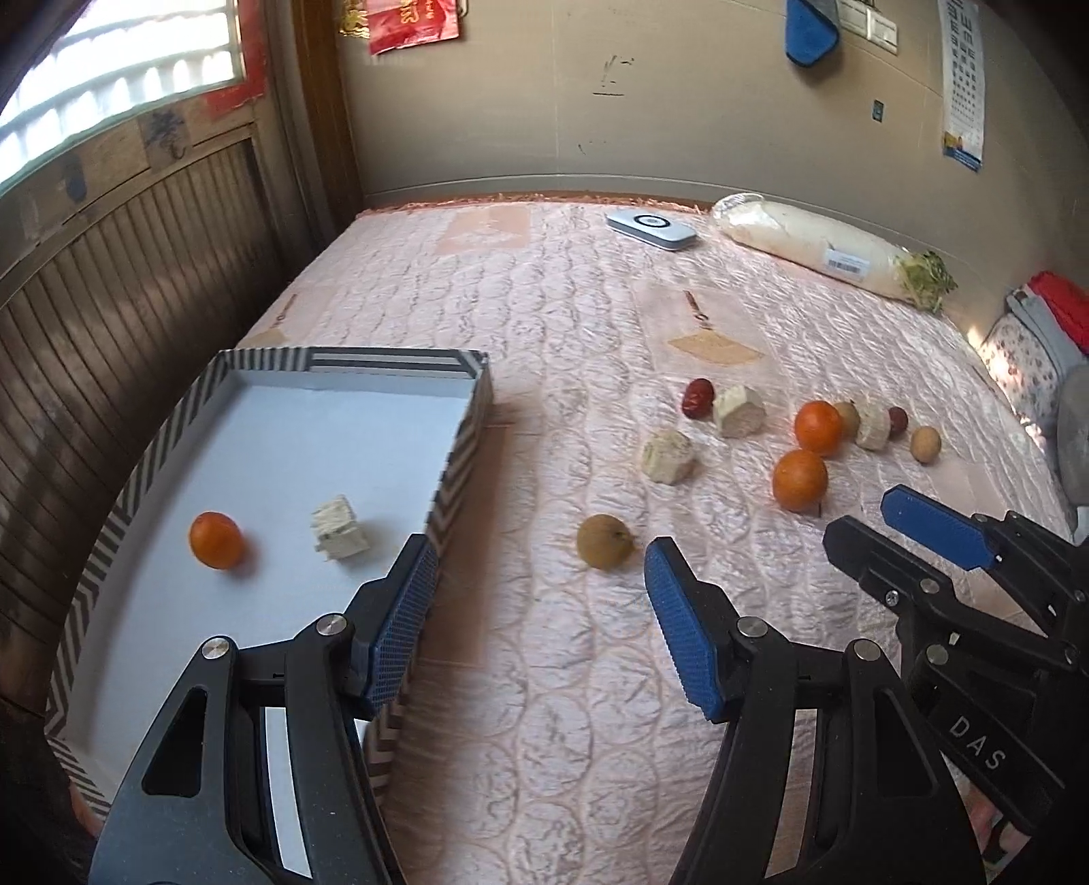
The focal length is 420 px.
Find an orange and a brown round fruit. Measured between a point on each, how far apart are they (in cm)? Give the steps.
Orange: pixel (216, 539), depth ~ 16.3 cm
Brown round fruit: pixel (603, 540), depth ~ 17.2 cm
Offset in the image plane ~ 19.1 cm
Depth offset = 17.2 - 16.3 = 0.9 cm
Straight-line distance = sqrt(offset in the image plane**2 + depth offset**2) = sqrt(19.1**2 + 0.9**2) = 19.1 cm
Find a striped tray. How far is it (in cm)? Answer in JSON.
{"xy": [470, 402], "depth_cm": 20.1}
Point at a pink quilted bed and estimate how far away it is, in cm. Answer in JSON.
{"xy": [544, 306], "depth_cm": 32.4}
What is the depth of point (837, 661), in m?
0.063
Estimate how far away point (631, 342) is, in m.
0.290
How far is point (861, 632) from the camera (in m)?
0.147
